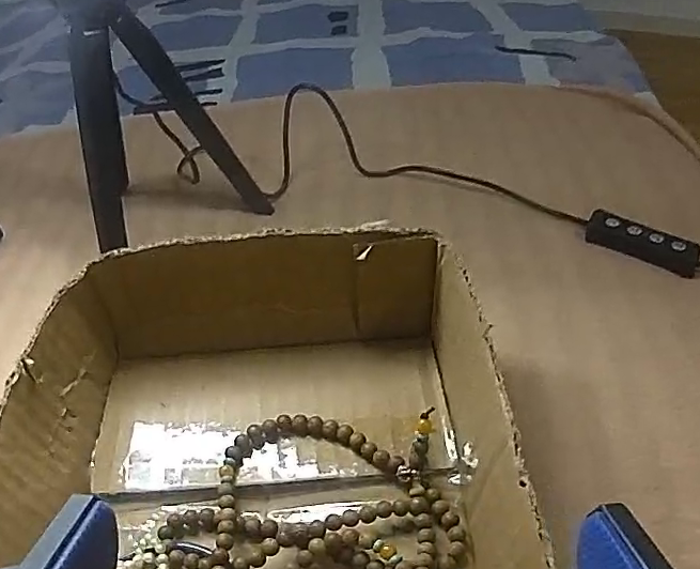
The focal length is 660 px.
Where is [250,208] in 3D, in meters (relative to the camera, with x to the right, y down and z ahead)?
(-0.063, -0.049, 0.413)

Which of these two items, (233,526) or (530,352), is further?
(530,352)

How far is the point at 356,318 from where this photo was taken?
30.2 centimetres

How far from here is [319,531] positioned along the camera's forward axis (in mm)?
228

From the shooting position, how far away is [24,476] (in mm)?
215

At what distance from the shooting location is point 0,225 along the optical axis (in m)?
0.429

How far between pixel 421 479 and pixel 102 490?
132 mm

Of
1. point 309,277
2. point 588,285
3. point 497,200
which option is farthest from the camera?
point 497,200

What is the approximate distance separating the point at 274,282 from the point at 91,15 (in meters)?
0.170

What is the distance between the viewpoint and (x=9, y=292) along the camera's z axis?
37.0 cm

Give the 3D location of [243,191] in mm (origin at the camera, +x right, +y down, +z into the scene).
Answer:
(-66, -58, 405)

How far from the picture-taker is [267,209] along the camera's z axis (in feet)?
1.349

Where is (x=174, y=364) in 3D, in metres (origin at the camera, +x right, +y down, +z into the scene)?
(-0.083, 0.037, 0.303)

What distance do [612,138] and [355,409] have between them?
0.312 metres

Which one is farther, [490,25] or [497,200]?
[490,25]

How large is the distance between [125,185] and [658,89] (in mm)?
1193

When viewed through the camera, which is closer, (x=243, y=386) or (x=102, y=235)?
(x=243, y=386)

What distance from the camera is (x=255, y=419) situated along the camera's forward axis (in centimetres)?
27.6

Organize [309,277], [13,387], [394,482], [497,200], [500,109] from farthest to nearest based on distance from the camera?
[500,109], [497,200], [309,277], [394,482], [13,387]

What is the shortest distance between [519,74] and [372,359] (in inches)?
14.84

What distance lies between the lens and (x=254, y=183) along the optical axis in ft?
1.327

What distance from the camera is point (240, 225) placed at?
40.3 cm

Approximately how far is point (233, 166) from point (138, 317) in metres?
0.134
